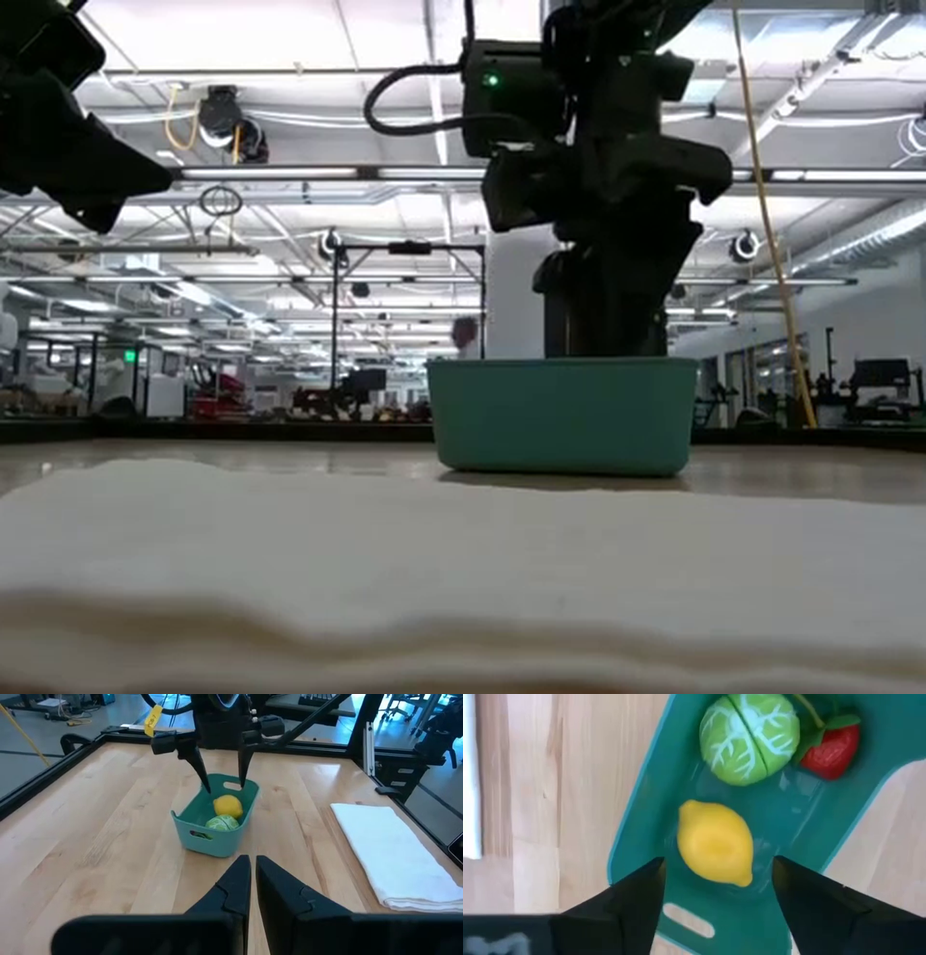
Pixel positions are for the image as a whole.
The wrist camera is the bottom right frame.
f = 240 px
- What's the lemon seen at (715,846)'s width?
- About 0.040 m
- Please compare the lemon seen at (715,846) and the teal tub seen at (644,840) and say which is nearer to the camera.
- The lemon
